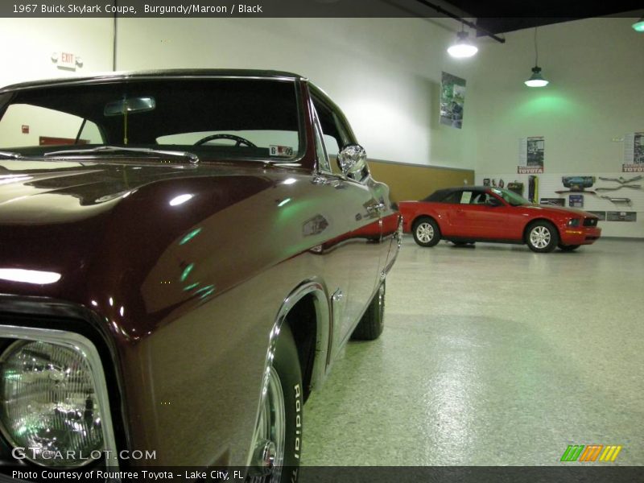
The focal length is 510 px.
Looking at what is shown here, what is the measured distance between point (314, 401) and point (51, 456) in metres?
1.55

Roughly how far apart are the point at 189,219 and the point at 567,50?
15.0 meters

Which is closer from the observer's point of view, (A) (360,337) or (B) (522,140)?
(A) (360,337)

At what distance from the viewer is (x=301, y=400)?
4.05ft

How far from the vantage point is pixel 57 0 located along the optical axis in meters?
5.88

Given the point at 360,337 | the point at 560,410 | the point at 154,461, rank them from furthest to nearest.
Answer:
the point at 360,337
the point at 560,410
the point at 154,461

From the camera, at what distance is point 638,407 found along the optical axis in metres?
2.17

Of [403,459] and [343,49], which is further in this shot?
[343,49]

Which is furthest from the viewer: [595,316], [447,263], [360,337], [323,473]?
[447,263]

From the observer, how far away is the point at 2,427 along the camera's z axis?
0.74 metres

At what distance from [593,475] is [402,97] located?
37.5 ft

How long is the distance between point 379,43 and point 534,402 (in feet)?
35.2

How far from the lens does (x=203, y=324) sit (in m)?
0.74

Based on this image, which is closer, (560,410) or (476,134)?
(560,410)

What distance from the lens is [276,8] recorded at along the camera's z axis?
29.7 ft

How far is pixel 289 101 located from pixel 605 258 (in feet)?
25.9

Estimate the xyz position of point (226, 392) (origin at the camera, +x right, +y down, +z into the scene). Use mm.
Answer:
(-148, 234, 794)

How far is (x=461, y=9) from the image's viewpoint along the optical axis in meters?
13.2

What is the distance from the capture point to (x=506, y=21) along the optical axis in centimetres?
1371

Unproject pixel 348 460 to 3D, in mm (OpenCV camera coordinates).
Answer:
(89, 724, 1690)

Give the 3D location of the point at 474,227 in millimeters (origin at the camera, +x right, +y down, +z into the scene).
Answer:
(2714, -251, 9109)

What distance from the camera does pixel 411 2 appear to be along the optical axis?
12312mm

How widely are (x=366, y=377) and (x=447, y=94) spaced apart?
1175 cm
